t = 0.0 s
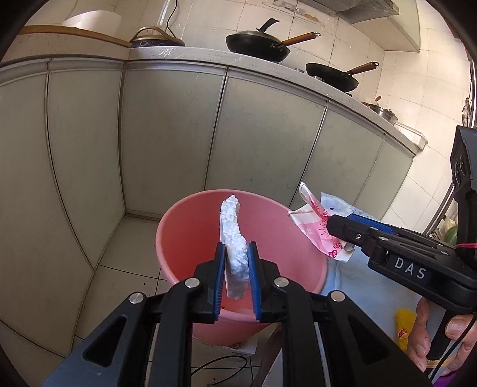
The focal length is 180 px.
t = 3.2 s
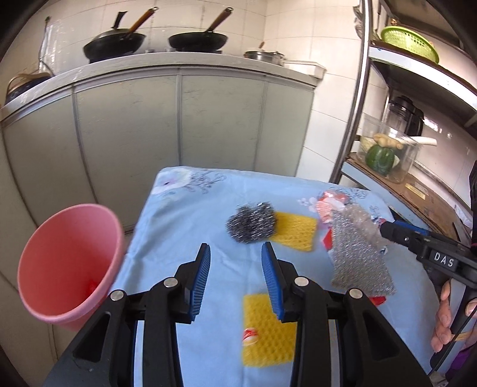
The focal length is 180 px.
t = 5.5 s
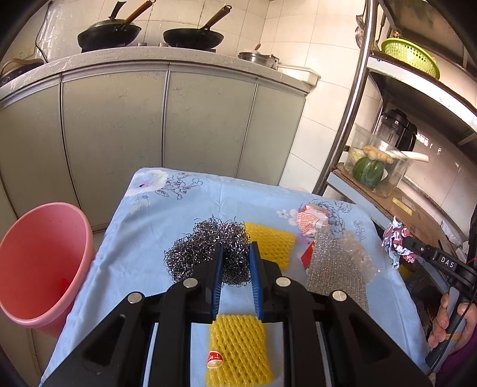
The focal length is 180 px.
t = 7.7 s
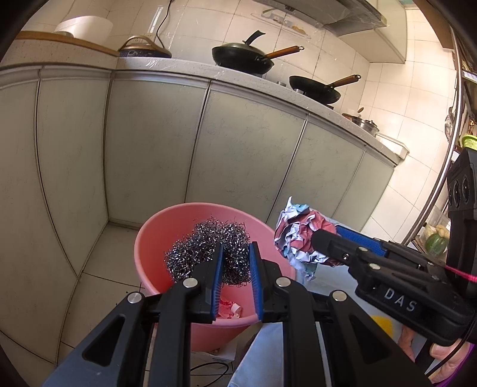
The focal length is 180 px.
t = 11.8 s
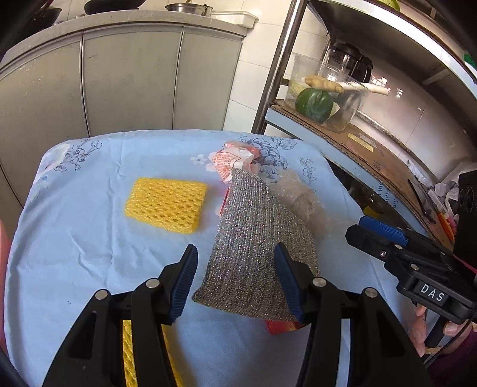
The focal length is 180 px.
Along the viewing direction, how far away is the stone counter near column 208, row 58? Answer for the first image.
about 46.7 centimetres

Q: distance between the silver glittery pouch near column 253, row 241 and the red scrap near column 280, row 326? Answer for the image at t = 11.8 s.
about 7.3 centimetres

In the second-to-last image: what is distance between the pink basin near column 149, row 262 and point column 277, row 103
about 65.7 centimetres

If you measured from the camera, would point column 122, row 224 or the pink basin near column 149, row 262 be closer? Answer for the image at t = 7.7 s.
the pink basin near column 149, row 262

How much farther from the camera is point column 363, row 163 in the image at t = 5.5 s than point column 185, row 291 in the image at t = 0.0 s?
35.8 centimetres

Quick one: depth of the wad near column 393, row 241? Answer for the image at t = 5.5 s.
about 20.1 centimetres

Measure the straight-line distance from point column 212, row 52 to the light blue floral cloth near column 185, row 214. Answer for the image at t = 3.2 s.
about 92.0 centimetres

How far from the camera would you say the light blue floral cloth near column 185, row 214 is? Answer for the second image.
about 28.1 centimetres

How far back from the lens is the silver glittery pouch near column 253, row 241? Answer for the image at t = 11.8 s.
about 13.0 centimetres

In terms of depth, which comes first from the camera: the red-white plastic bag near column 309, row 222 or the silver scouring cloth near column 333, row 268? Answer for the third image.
the silver scouring cloth

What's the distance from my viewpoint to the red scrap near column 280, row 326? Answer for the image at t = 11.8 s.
about 11.6 centimetres

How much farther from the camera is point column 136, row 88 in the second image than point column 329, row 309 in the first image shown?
41.4 centimetres

